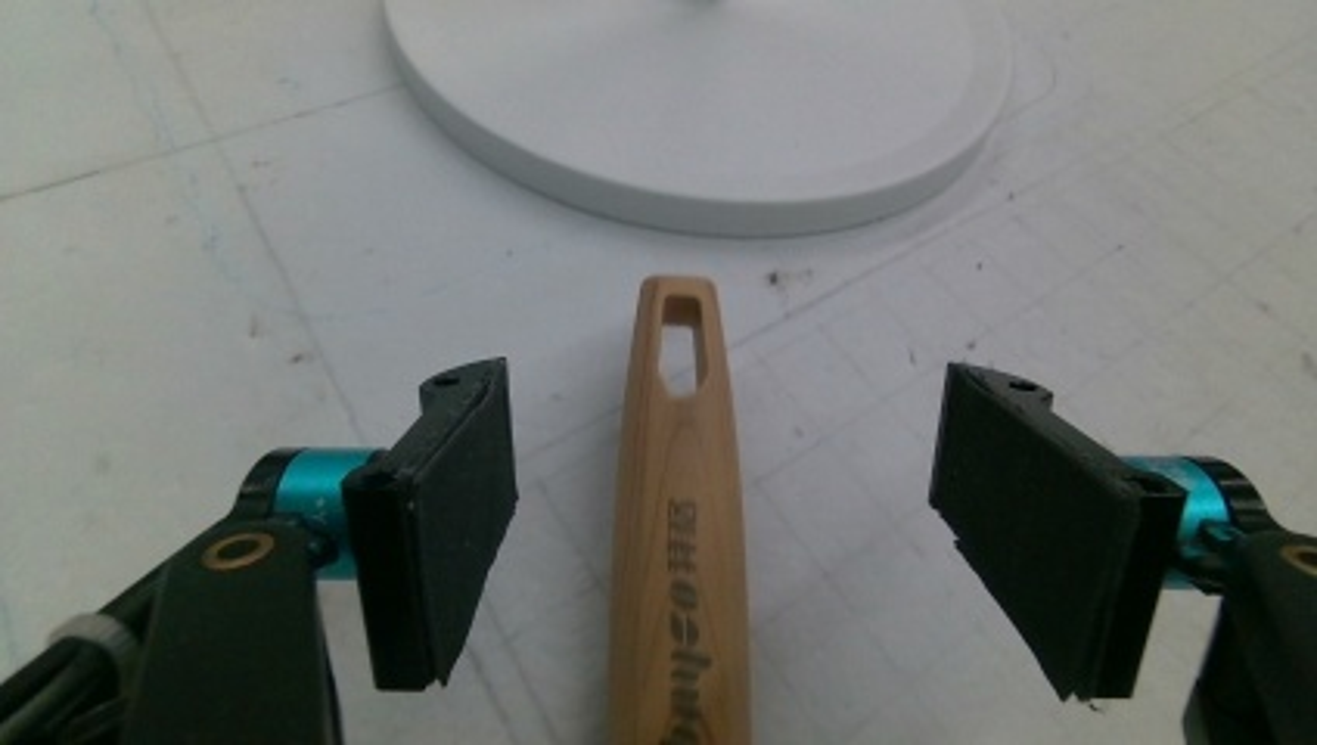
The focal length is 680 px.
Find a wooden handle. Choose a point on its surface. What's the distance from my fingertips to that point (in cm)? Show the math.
Where the fingertips would meet: pixel (716, 416), depth ≈ 11.4 cm
Wooden handle: pixel (678, 641), depth ≈ 10.7 cm
Forward = object depth - fingertip depth = 10.7 - 11.4 = -0.7 cm
Right of the fingertips ≈ -0.6 cm
Down from the fingertips ≈ 3.5 cm
Total distance = √(forward² + right² + down²) = √((-0.7)² + (-0.6)² + 3.5²) = 3.6 cm
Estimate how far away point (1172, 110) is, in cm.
23.8
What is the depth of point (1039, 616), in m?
0.080
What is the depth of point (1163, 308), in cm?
18.6
